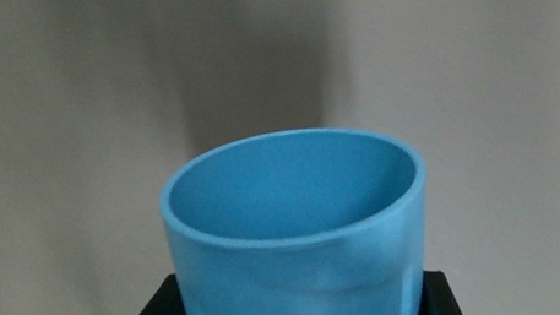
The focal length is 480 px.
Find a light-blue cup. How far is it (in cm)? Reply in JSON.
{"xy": [295, 226], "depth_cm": 18.1}
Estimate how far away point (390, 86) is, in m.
0.239
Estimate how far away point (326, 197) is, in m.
0.179
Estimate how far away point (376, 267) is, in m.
0.122
